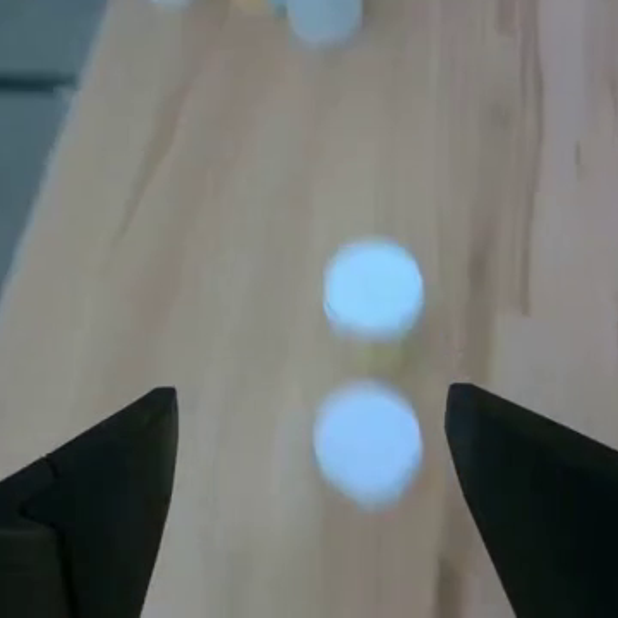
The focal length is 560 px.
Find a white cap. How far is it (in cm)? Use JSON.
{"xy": [366, 423], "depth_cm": 13.6}
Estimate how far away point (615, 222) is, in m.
0.345
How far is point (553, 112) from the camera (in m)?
0.378
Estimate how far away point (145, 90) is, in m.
0.265
